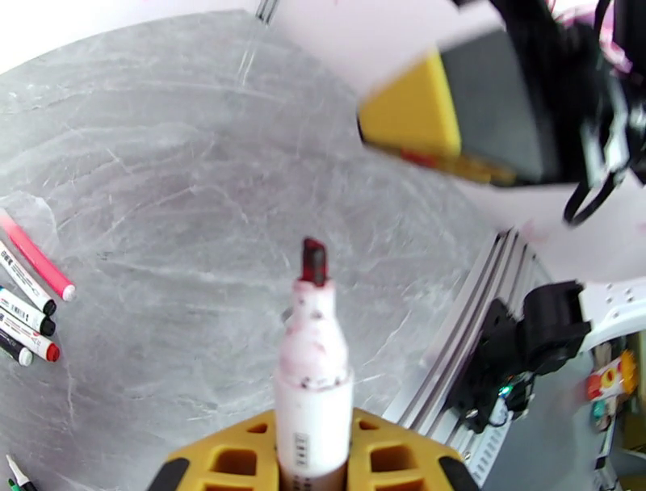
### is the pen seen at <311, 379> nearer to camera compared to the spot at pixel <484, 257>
yes

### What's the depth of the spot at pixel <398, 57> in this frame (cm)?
54.6 cm

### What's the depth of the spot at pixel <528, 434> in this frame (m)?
0.347 m

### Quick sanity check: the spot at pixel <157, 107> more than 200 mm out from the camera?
yes

